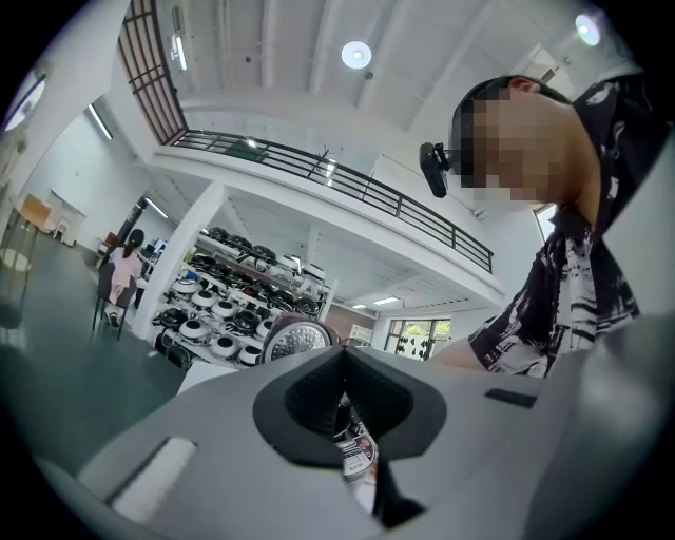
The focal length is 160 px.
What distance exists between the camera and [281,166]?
100.35 inches

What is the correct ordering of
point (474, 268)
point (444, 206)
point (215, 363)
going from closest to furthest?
1. point (215, 363)
2. point (474, 268)
3. point (444, 206)

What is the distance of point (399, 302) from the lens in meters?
4.058

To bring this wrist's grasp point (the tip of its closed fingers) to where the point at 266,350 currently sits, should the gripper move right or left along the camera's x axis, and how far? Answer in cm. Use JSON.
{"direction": "left", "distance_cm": 23.1}

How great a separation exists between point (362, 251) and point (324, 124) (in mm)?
4281

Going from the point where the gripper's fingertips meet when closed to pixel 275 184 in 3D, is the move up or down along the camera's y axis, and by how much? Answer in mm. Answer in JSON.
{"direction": "up", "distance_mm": 1220}

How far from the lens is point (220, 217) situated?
3.048 m

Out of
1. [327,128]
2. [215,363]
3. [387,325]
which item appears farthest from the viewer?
[387,325]

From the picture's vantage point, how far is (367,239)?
6.701 feet

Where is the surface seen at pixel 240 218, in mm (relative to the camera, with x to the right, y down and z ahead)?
(-2341, -1152, 3323)

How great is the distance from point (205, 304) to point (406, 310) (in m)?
5.738

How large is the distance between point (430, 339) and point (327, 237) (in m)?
4.176

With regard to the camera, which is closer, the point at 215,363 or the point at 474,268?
the point at 215,363

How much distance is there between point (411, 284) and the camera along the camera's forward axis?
3.476m

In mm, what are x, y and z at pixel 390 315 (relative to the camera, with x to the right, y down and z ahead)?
(2133, 2047, 6404)

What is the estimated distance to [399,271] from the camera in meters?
3.179

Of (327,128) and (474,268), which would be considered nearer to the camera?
(474,268)

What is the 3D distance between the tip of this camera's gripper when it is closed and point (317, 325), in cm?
45.3

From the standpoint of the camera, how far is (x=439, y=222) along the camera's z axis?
2.803 meters

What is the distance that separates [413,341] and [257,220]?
5783 mm

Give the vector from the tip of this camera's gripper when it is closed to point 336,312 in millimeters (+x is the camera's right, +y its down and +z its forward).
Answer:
(-156, 2013, 6990)

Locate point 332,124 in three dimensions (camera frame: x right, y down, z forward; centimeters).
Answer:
(-22.5, -430.4, 384.7)

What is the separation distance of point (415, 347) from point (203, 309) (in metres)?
5.583

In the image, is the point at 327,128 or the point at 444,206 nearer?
the point at 444,206

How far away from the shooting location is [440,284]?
301.7 cm

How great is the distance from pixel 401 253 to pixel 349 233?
748 millimetres

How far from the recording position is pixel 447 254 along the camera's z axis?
2199 millimetres
